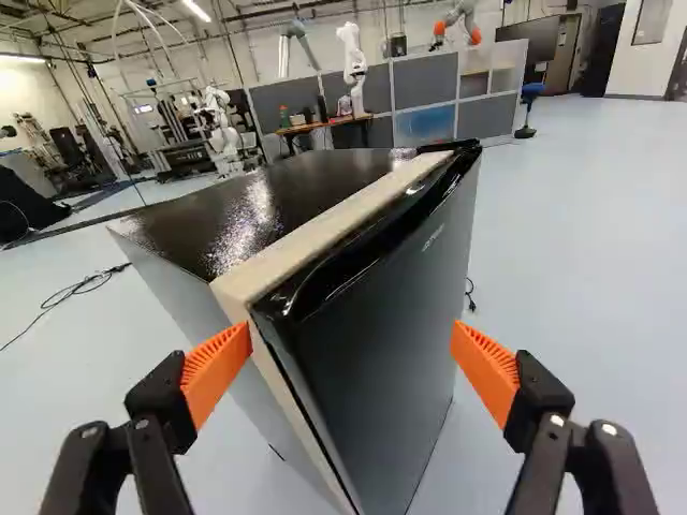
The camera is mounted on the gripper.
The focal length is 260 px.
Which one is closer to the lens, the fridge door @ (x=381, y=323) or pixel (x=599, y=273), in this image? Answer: the fridge door @ (x=381, y=323)
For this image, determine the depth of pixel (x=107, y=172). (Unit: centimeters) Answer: about 539 centimeters
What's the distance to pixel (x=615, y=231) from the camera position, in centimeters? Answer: about 156 centimeters
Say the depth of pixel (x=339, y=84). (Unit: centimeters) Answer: about 292 centimeters
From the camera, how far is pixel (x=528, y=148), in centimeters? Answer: about 330 centimeters
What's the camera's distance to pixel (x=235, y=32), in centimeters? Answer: about 542 centimeters
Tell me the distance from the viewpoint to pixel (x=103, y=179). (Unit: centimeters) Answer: about 532 centimeters
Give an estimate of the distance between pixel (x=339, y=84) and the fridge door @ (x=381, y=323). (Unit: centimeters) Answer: about 343 centimeters
